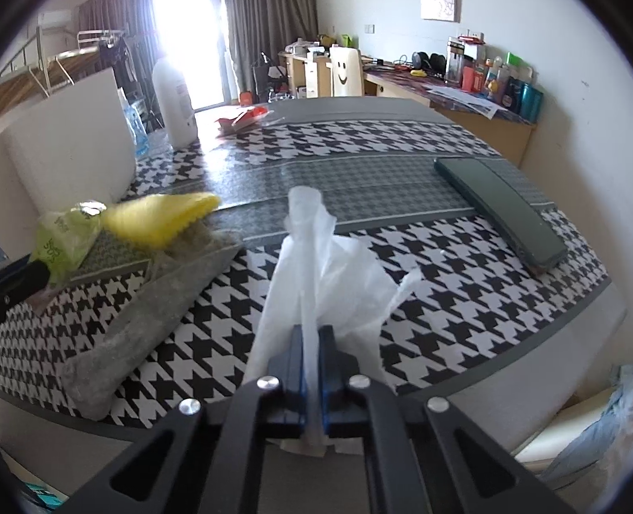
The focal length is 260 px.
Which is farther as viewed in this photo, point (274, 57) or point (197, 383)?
point (274, 57)

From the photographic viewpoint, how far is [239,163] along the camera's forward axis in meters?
0.263

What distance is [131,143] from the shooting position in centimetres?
24.0

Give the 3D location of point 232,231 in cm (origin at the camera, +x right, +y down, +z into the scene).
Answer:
(-5.9, -1.8, 17.3)

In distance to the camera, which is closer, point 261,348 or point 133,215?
point 261,348

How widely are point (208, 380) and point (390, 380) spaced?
0.093 m

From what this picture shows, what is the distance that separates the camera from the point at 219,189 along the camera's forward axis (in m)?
0.228

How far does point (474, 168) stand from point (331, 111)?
0.254 metres

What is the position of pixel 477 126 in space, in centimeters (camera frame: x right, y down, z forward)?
(46.1, -38.0, 55.3)

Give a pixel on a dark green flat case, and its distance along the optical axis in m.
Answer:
(499, 204), 0.190 m

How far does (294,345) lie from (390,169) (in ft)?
0.693

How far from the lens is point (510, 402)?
0.310 ft

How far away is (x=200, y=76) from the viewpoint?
8.823ft

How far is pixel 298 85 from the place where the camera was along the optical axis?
213.2 cm

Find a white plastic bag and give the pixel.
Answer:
[320, 267]

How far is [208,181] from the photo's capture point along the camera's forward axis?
0.786ft

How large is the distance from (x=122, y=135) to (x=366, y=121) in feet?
1.133

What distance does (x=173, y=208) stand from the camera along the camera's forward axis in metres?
0.152

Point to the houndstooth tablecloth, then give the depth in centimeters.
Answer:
(437,275), 15.5 centimeters

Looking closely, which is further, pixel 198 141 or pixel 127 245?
pixel 198 141
